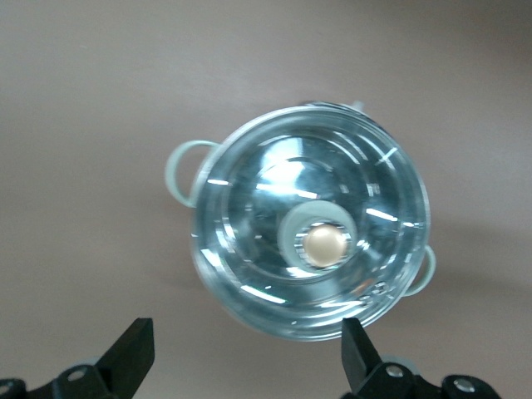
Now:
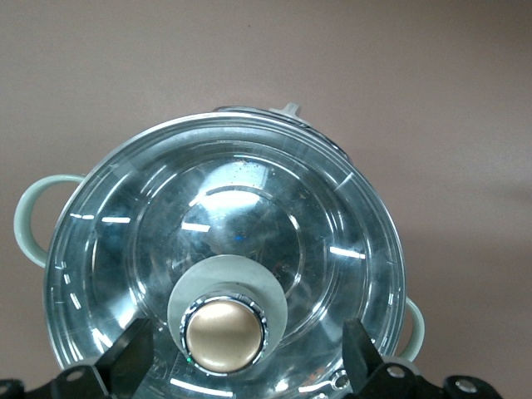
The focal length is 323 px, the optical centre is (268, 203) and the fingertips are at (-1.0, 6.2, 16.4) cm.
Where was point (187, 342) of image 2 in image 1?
[303, 249]
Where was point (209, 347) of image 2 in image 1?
[319, 252]
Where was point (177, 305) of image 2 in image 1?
[291, 230]
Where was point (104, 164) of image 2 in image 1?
[238, 136]
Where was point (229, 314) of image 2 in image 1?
[331, 232]
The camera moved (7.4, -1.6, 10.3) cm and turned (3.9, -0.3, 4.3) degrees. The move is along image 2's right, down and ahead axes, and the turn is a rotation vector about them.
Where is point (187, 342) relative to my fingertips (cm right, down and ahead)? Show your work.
Same point in image 1: (303, 249)
Lens distortion: small
Without the rotation = (303, 249) rotated by (-3.9, 0.3, -4.3) degrees = (309, 269)
Shift in x = 309 - 187 = 122 px
Pixels from centre = 309 - 268 = 41 px
Depth = (focal length * move right - pixels from centre * move ahead) / shift = (323 * 7.4 - 41 * 10.3) / 122 = (2390.2 - 422.3) / 122 = 1967.9 / 122 = 16.1 cm
Right of the camera = (x - centre x) * depth / focal length = (187 - 268) * 16.1 / 323 = -4.0 cm
Down from the camera = (y - centre y) * depth / focal length = (342 - 203) * 16.1 / 323 = 6.9 cm
From the fingertips = (right, down, depth) - fingertips = (-4.0, 6.9, 16.1) - (-1.0, 6.2, 16.4) = (-3.0, 0.7, -0.3) cm
Between the fingers? maybe
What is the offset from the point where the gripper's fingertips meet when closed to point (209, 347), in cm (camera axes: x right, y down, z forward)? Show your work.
Same point in image 1: (319, 252)
Lens distortion: small
Without the rotation = (319, 252) rotated by (-3.9, 0.3, -4.3) degrees = (326, 271)
Shift in x = 326 - 209 = 117 px
Pixels from centre = 326 - 268 = 58 px
Depth = (focal length * move right - pixels from centre * move ahead) / shift = (323 * 7.4 - 58 * 10.3) / 117 = (2390.2 - 597.4) / 117 = 1792.8 / 117 = 15.3 cm
Right of the camera = (x - centre x) * depth / focal length = (209 - 268) * 15.3 / 323 = -2.8 cm
Down from the camera = (y - centre y) * depth / focal length = (347 - 203) * 15.3 / 323 = 6.8 cm
From the fingertips = (right, down, depth) - fingertips = (-2.8, 6.8, 15.3) - (-1.0, 6.2, 16.4) = (-1.8, 0.6, -1.1) cm
Between the fingers? yes
